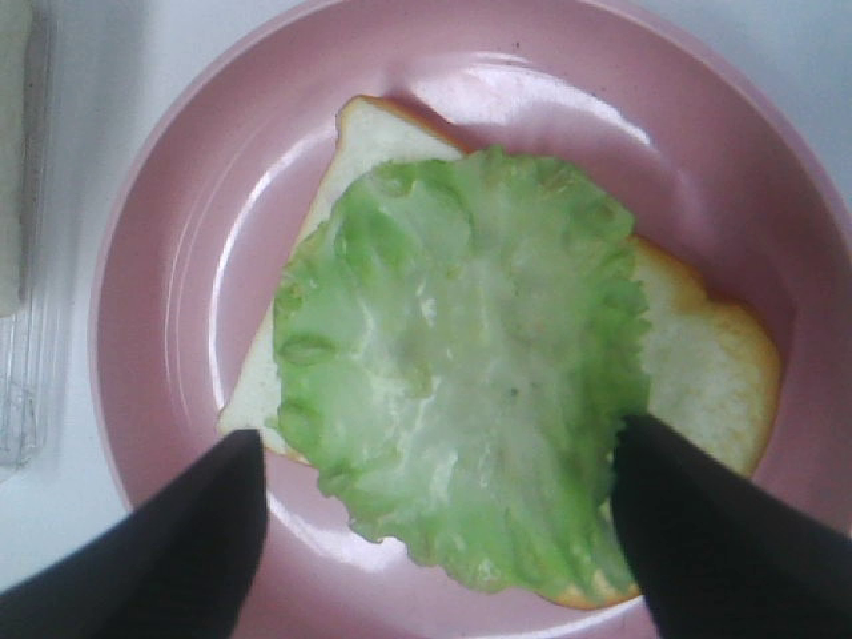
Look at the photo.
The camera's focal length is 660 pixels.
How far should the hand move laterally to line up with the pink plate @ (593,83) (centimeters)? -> 4.5 centimeters right
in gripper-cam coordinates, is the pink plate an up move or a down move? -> Up
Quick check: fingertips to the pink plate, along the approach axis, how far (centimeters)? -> 7.8 centimeters
